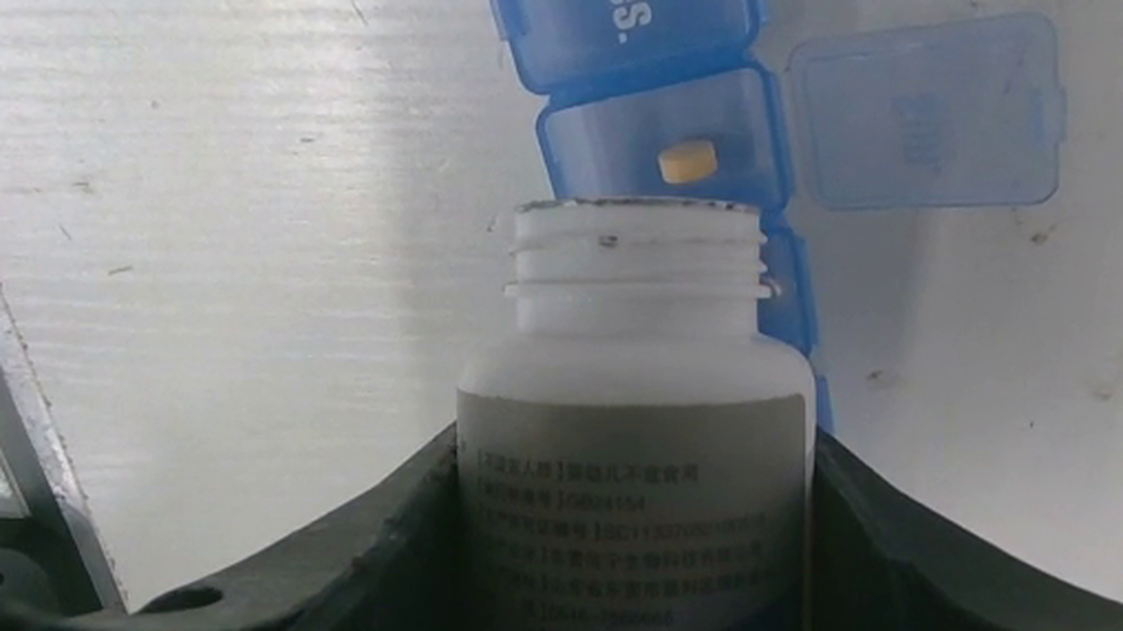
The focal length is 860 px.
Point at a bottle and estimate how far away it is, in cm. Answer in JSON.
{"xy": [636, 435], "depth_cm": 9.9}
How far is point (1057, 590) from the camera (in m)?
0.078
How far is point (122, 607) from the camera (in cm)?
21.8
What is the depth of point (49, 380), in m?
0.187
